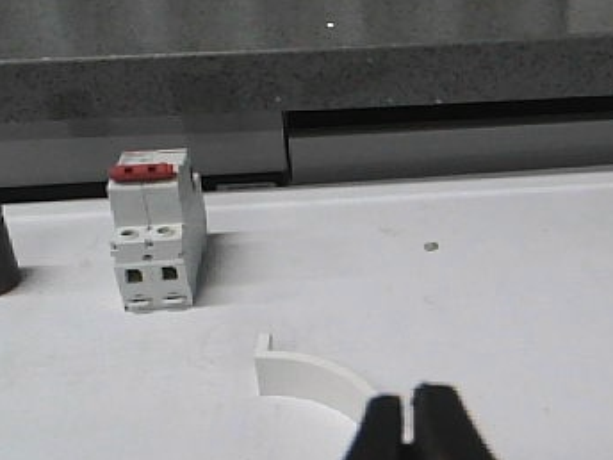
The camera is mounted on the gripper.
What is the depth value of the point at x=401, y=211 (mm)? 539 millimeters
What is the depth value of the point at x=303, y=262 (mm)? 496 millimeters
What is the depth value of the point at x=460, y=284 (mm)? 463 millimeters
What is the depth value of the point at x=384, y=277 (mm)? 475 millimeters
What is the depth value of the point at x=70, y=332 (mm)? 456 millimeters
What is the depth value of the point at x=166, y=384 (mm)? 413 millimeters
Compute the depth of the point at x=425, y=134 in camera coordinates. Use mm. 567 millimeters
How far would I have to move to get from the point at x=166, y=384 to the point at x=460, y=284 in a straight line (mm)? 159 millimeters
